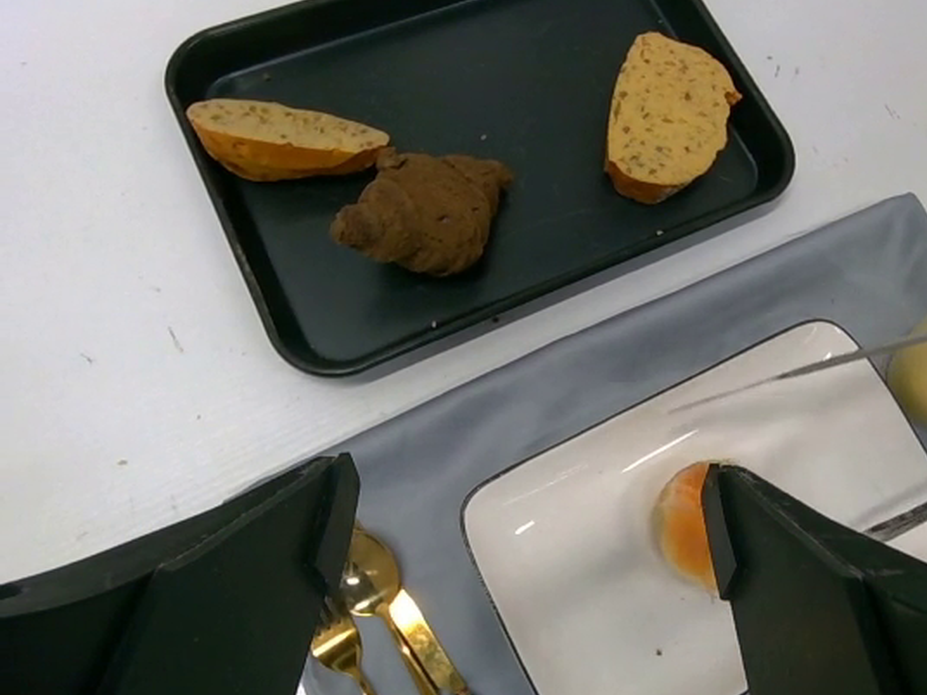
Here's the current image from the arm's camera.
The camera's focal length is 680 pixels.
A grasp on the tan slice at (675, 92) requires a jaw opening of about 76 mm.
